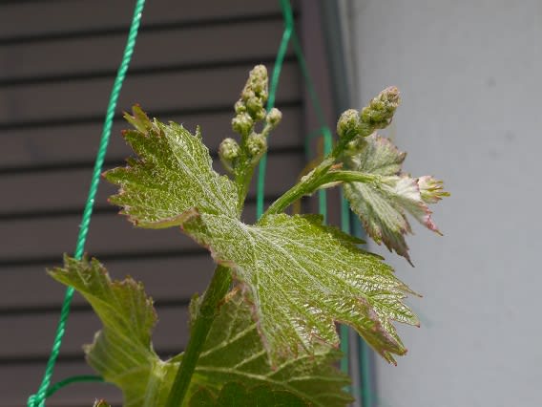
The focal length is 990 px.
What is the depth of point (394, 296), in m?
0.233
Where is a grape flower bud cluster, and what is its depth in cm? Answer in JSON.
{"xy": [249, 122], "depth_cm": 24.4}
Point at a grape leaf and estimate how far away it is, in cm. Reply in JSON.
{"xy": [266, 251], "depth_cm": 22.9}
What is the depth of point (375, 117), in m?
0.235
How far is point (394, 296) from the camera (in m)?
0.233
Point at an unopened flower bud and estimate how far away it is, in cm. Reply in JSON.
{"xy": [381, 108], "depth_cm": 23.3}
